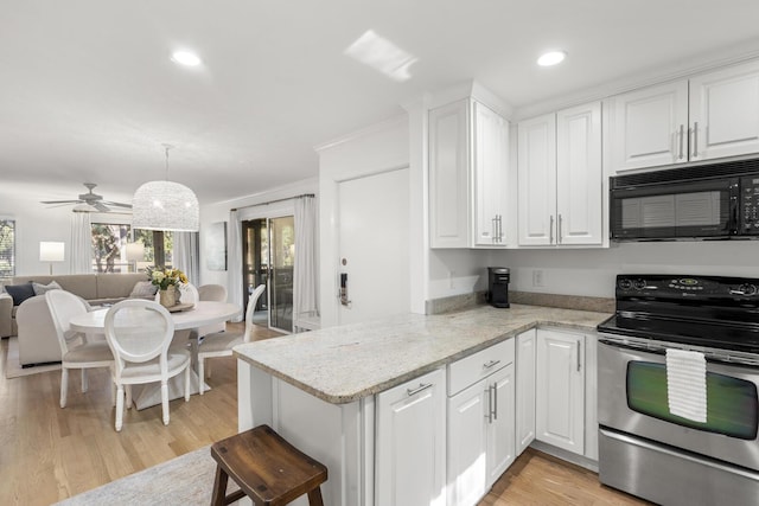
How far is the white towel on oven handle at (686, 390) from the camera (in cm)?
167.3
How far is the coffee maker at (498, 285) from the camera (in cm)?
270.3
